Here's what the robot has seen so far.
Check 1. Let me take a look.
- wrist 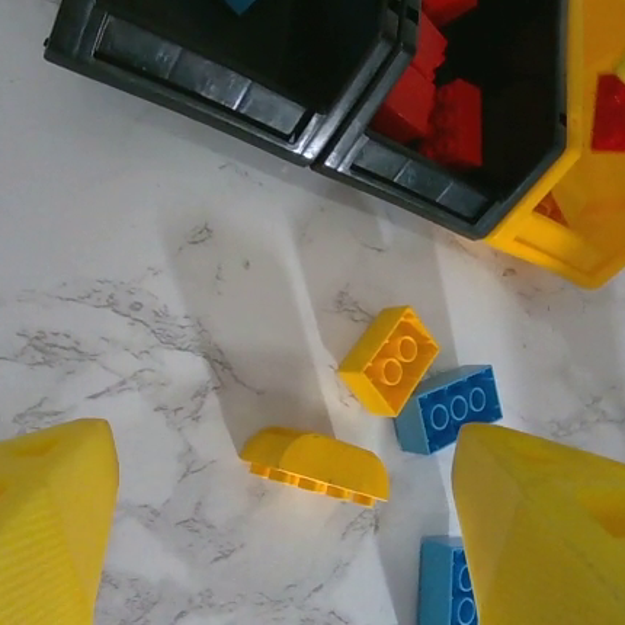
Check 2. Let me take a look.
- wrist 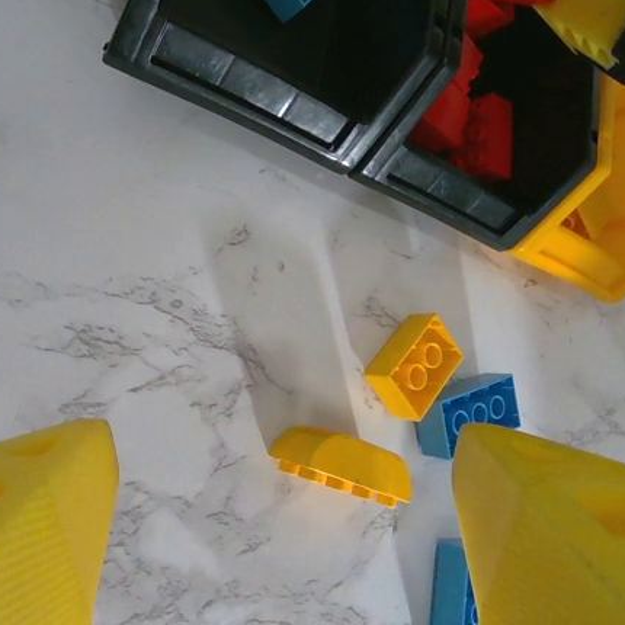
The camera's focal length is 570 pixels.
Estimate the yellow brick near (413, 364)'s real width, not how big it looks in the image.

3.8 centimeters

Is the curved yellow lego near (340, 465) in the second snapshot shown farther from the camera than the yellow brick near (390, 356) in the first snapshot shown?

no

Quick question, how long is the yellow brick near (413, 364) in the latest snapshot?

5.3 centimeters

